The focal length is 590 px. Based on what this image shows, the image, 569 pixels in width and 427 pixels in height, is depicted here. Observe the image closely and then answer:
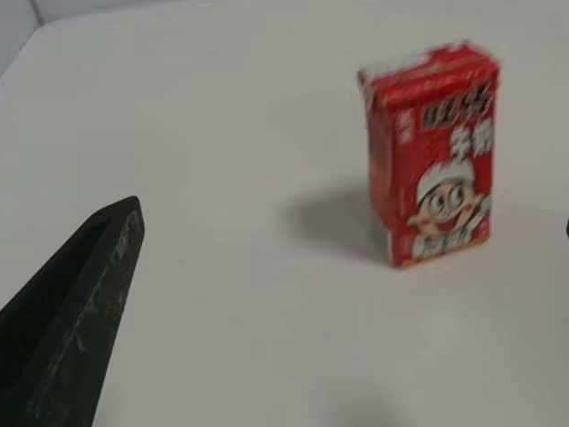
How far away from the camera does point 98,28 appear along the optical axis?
21.69 inches

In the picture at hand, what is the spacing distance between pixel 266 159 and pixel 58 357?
27.0 cm

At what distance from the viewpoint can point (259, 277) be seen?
27.2 centimetres

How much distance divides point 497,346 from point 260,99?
23.9 centimetres

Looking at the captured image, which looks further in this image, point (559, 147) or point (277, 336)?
point (559, 147)

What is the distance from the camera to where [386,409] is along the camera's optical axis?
21.0 cm

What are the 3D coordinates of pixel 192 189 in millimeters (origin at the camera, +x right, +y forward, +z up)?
(-52, 334, 14)

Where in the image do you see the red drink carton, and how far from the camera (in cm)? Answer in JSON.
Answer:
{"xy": [433, 151], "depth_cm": 22.4}

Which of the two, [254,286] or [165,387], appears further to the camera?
[254,286]

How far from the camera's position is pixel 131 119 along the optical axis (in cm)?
40.8

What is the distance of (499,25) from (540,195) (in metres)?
0.20

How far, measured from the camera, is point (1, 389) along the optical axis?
0.07 m

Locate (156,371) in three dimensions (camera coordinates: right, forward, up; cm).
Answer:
(-5.2, 24.2, -6.5)

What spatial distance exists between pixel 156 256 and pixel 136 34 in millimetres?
299

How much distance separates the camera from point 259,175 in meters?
0.33

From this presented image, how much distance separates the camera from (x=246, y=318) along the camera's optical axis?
25.4cm

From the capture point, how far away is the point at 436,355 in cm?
22.4

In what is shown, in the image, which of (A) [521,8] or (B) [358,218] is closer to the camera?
(B) [358,218]
